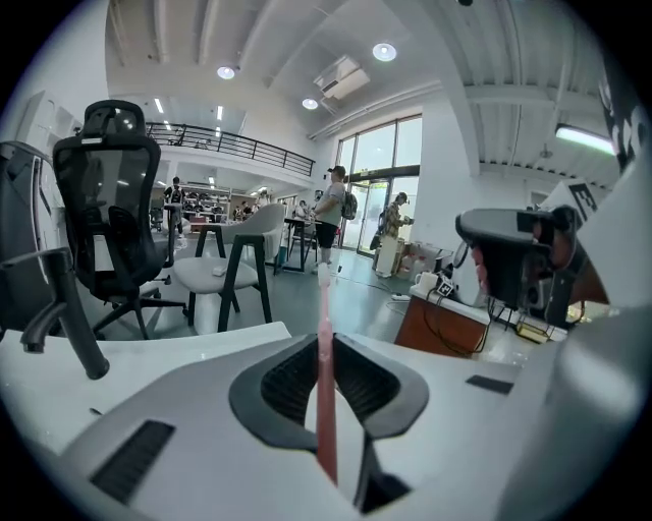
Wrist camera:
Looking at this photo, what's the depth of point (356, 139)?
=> It's 4547 millimeters away.
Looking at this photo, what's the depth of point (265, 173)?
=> It's 4856 millimeters away.
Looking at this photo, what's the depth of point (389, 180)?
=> It's 3829 millimeters away.
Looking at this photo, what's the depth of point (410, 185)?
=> It's 3424 millimeters away.
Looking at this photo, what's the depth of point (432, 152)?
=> It's 2642 millimeters away.
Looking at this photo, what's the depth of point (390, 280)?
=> It's 2601 millimeters away.
